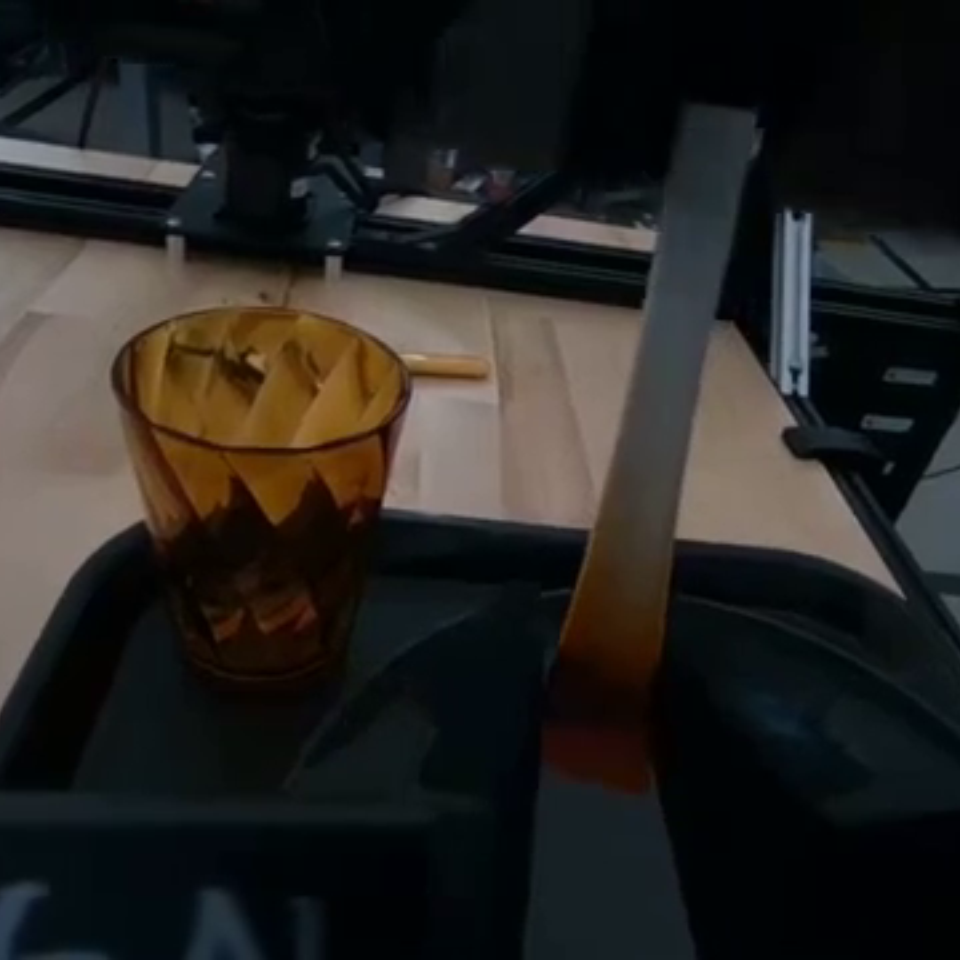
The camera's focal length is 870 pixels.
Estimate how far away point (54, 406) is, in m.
0.44
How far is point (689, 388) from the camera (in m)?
0.09
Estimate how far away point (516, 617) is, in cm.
9.6
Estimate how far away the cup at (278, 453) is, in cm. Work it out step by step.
True span ≈ 12.8 cm
Edges: (242, 308), (332, 668)
Span in the image = √((332 - 242)² + (668 - 308)²) = 371 px
Depth = focal length × true span / span in the image = 870 × 12.8 / 371 = 30.0 cm
